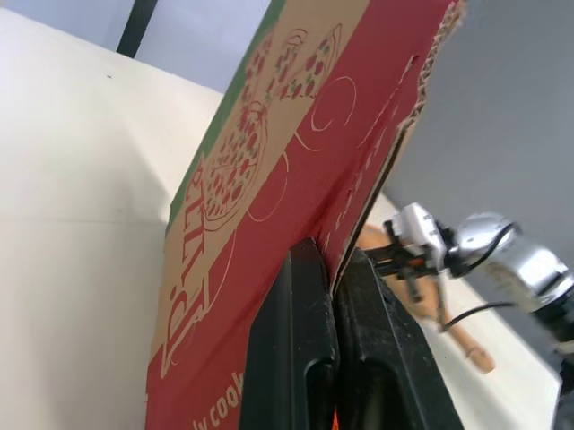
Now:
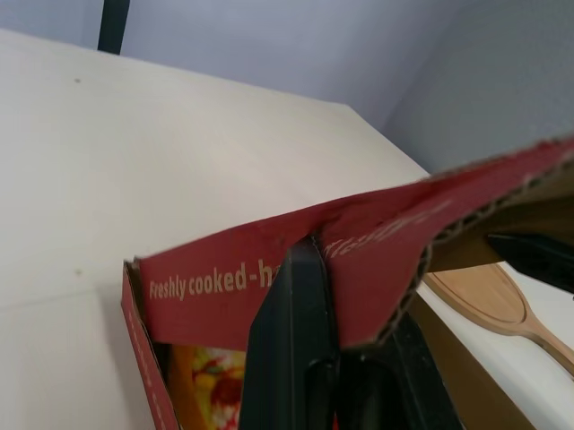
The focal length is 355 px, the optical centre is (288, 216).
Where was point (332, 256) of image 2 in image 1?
on the gripper
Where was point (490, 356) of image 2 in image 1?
hidden
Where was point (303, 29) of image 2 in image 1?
hidden
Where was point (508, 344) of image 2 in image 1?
hidden
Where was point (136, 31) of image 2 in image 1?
[152, 41]
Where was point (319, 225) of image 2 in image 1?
on the gripper
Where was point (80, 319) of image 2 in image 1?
[116, 242]
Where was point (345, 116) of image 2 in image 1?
hidden
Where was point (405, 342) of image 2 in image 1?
on the gripper
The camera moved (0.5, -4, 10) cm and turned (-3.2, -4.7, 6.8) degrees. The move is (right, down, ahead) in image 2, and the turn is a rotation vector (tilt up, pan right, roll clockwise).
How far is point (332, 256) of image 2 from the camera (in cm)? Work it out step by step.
Same point in image 1: it moves with the camera, so can't triangulate
Estimated depth ≈ 7.7 cm
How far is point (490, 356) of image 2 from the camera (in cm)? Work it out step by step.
Same point in image 1: hidden, so can't triangulate
Estimated depth ≈ 36.0 cm
